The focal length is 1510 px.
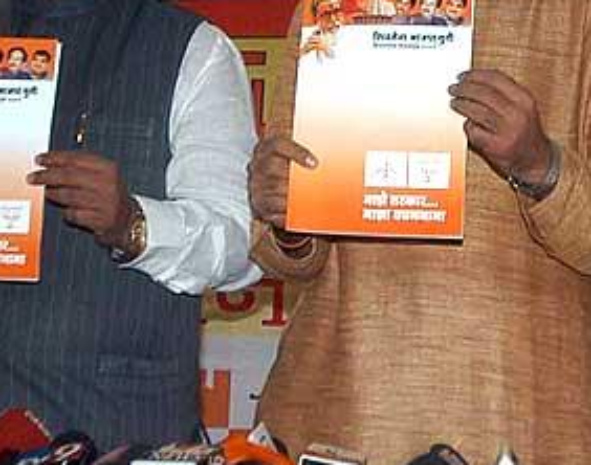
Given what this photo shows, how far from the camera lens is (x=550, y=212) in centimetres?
200

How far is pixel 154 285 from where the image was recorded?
2363 mm

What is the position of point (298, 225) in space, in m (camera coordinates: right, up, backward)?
(0.00, 0.01, -2.01)

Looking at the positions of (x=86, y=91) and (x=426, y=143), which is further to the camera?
(x=86, y=91)

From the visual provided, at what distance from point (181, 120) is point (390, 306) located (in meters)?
0.48

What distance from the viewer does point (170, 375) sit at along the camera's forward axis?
7.80 ft

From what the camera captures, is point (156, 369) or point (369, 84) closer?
point (369, 84)

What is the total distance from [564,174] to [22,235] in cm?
77

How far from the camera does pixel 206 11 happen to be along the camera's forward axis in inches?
193

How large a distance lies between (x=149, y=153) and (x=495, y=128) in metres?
0.69

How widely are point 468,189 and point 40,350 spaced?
69 centimetres

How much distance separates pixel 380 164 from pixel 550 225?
25cm

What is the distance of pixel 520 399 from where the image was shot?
7.08 feet

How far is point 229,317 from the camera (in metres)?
4.61

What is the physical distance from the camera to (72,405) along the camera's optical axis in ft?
7.60

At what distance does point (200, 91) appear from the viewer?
8.00ft

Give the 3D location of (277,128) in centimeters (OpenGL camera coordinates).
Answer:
(-3, 15, -224)

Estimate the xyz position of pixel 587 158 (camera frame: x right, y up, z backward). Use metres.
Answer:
(0.42, 0.11, -2.19)

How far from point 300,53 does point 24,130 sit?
0.43 meters

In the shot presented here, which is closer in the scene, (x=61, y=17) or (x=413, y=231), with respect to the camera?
(x=413, y=231)

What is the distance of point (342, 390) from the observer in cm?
220
